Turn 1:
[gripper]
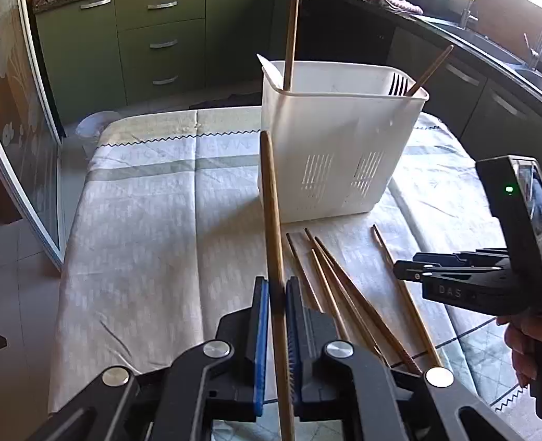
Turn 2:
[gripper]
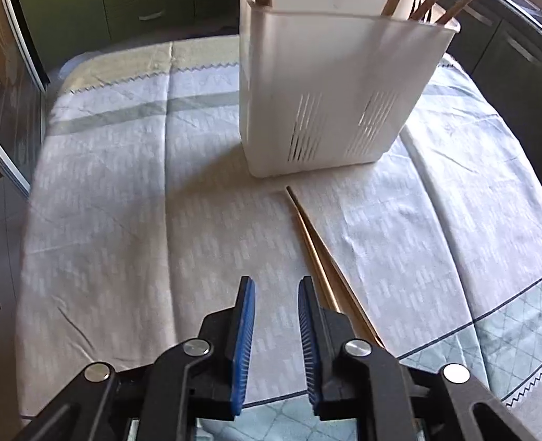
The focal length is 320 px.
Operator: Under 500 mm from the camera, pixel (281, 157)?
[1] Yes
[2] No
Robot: [1] Yes
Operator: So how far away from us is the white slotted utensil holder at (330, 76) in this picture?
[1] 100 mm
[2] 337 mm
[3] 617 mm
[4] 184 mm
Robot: [4] 184 mm
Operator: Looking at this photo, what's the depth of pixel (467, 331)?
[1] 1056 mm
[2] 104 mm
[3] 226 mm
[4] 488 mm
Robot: [3] 226 mm
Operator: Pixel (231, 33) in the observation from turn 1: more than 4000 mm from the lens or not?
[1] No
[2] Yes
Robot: [1] No
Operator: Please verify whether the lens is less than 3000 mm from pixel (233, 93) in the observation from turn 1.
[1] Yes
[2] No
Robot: [1] Yes
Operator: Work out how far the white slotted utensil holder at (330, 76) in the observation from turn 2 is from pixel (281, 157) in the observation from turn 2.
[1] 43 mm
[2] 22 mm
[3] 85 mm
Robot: [3] 85 mm
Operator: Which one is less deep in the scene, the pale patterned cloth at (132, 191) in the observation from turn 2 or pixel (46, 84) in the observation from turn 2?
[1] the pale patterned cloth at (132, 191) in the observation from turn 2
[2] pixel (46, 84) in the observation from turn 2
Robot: [1] the pale patterned cloth at (132, 191) in the observation from turn 2
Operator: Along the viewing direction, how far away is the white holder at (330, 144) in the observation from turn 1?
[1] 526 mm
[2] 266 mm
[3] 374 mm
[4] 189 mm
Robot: [2] 266 mm
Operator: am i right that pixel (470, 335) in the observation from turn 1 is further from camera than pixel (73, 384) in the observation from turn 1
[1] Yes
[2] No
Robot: [1] Yes
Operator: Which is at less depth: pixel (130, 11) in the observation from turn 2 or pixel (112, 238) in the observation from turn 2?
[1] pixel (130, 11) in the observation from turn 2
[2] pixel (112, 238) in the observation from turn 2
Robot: [2] pixel (112, 238) in the observation from turn 2
